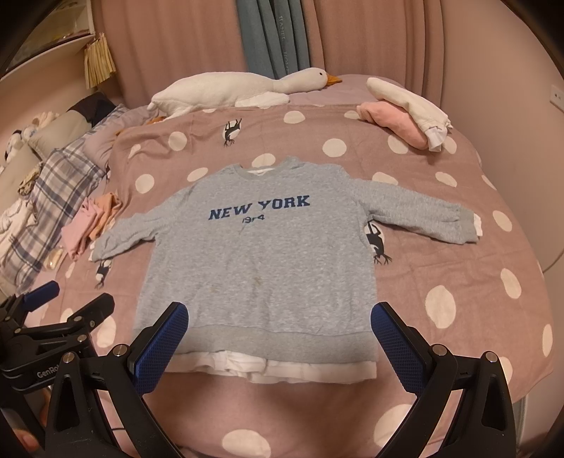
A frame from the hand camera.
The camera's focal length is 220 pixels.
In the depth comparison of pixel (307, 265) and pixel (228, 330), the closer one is pixel (228, 330).
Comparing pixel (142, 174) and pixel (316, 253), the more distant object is pixel (142, 174).
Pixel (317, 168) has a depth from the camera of 494 millimeters.
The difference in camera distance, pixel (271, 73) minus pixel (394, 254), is 662 millimeters.
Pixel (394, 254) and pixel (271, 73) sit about 1235 millimeters from each other.
